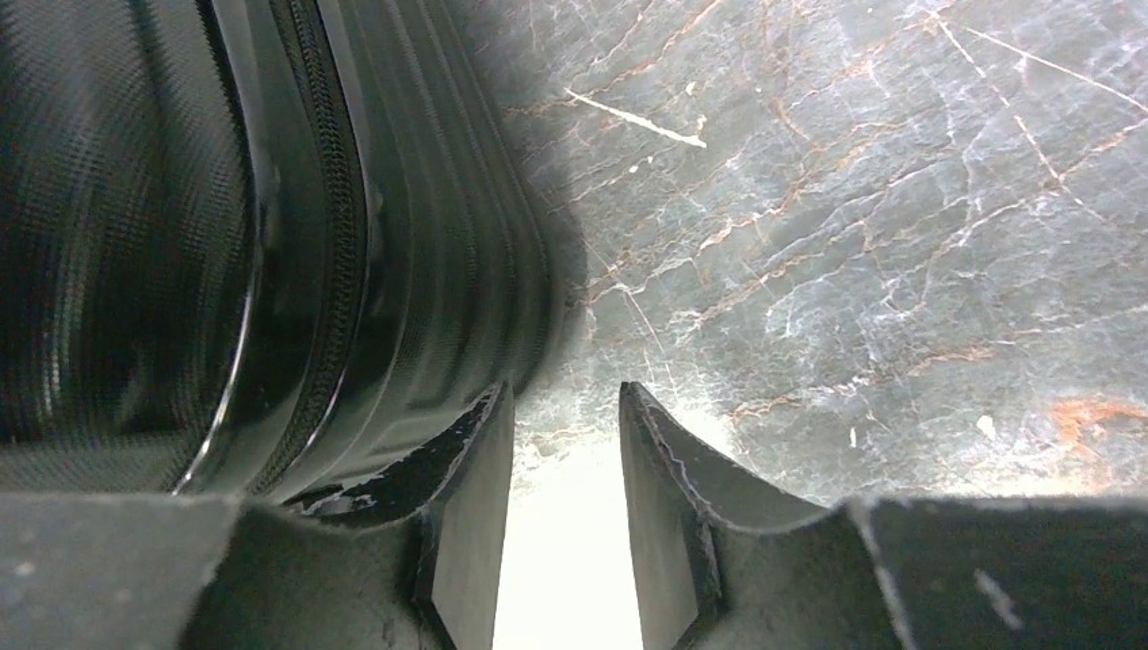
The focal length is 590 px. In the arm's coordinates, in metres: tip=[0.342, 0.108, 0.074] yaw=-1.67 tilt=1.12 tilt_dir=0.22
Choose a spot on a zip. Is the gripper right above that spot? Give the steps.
Zip: at (344, 243)
Spot straight below the gripper: (667, 397)
Offset right in the picture: about -0.024 m
Offset up in the picture: about 0.031 m
Picture right, in the arm's axes = (cos(yaw), sin(yaw)) = (cos(-1.67), sin(-1.67)) = (-0.099, -0.995)
Picture up, in the arm's axes = (-sin(yaw), cos(yaw)) = (0.995, -0.099)
Move = offset right * picture right + offset up * picture up = -0.024 * (-0.099, -0.995) + 0.031 * (0.995, -0.099) = (0.033, 0.021) m
Goal = tip + move = (0.342, 0.108) + (0.033, 0.021) = (0.375, 0.129) m
Length of the move = sqrt(0.033^2 + 0.021^2) = 0.039 m
Lined up (within 0.02 m)? 0.039 >= 0.02, so no
